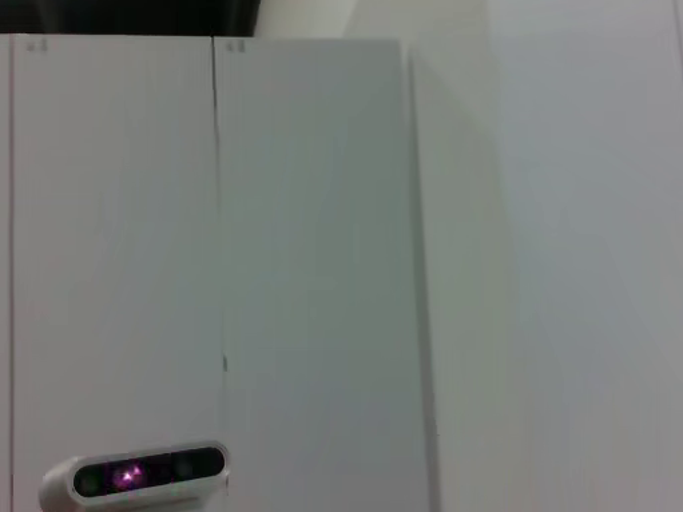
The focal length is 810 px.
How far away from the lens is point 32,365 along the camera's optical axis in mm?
1175

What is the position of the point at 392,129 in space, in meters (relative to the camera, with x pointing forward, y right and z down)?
(1.352, 0.084, -0.211)

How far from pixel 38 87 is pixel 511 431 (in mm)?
846

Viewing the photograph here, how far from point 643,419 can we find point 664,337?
0.279ft

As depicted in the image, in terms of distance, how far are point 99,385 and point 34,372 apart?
0.092m

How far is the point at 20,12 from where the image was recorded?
4.079 metres

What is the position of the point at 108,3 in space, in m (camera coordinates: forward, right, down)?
(3.893, -1.091, -1.185)

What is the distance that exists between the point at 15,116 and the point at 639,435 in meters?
0.965

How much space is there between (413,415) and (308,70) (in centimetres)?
58.8

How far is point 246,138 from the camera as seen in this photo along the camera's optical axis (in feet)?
4.266

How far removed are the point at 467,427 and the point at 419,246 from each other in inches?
12.53

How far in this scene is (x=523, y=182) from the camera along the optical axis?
982 millimetres

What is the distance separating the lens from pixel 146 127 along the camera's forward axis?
1.265 metres

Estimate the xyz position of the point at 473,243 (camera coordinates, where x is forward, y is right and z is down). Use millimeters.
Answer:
(1117, 183, -17)

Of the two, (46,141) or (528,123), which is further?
(46,141)

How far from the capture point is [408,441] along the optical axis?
1.293m

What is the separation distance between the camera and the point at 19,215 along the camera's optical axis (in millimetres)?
1198

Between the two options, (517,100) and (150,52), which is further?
(150,52)

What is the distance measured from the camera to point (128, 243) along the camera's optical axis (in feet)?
4.055

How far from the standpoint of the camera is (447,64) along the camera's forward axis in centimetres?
120.7
